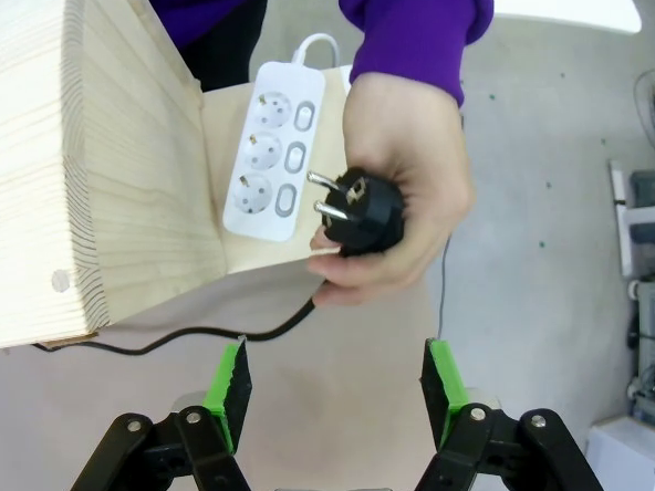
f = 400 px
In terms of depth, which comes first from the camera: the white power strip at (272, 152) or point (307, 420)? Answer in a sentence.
The white power strip at (272, 152) is nearer the lens.
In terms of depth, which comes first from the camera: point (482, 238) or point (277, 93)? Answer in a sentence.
Point (277, 93) is nearer the lens.
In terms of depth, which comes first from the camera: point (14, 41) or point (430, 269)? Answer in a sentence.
Point (14, 41) is nearer the lens.
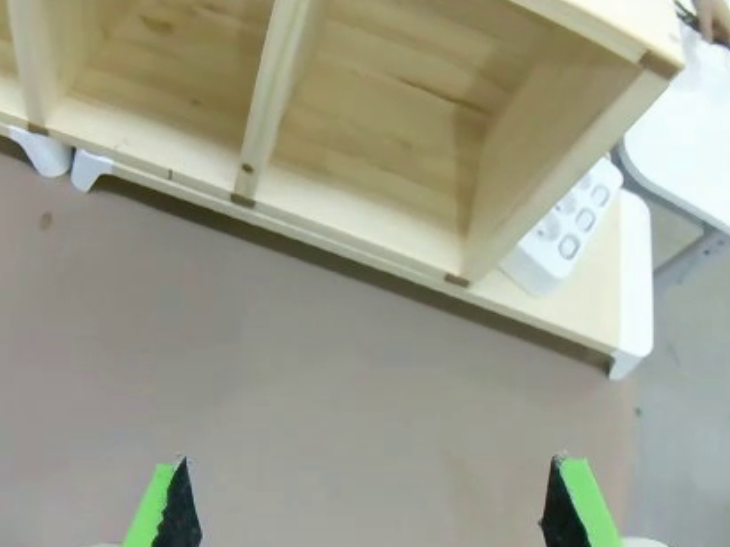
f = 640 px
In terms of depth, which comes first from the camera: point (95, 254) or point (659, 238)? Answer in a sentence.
Point (95, 254) is nearer the lens.
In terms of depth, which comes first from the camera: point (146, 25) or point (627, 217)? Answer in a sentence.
Point (146, 25) is nearer the lens.
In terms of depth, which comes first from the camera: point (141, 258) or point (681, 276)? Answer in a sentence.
Point (141, 258) is nearer the lens.
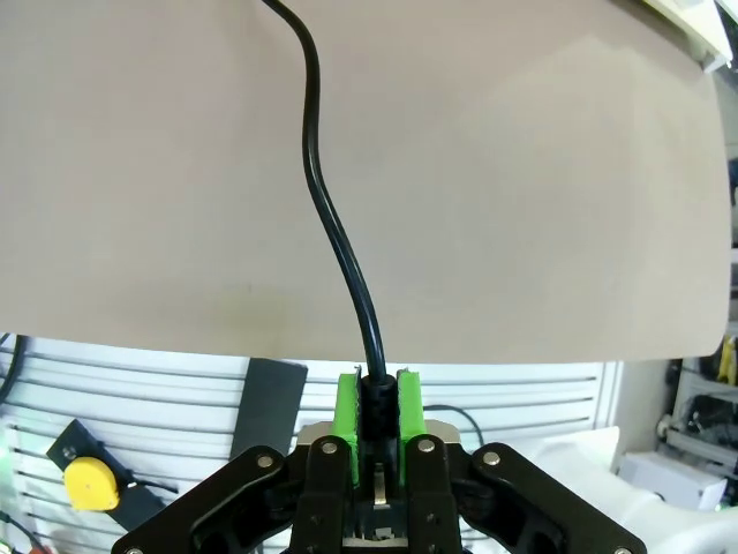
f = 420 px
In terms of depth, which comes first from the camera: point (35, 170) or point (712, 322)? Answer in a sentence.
Point (35, 170) is nearer the lens.
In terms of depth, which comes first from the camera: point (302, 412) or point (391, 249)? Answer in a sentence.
Point (391, 249) is nearer the lens.
